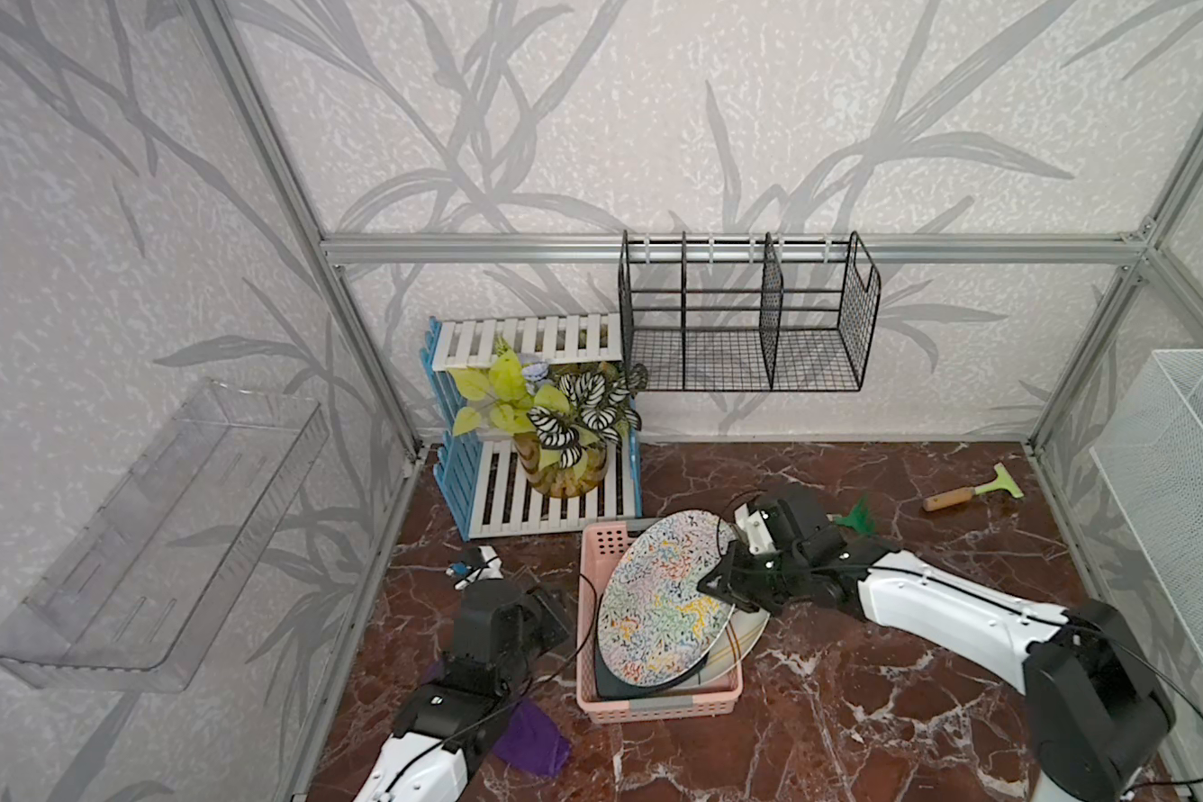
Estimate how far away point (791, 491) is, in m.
0.718
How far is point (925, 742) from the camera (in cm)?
88.1
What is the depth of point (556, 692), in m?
0.927
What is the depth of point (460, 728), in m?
0.555
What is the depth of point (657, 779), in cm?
84.9
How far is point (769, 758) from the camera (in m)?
0.866
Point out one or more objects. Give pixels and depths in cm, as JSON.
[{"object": "blue white slatted crate", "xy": [482, 491], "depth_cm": 113.8}]
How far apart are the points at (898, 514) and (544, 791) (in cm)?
69.8
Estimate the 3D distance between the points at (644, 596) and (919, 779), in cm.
43.3
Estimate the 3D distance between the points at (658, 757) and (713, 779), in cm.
7.7
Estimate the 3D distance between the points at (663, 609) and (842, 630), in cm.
28.0
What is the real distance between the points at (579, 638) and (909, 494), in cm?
62.6
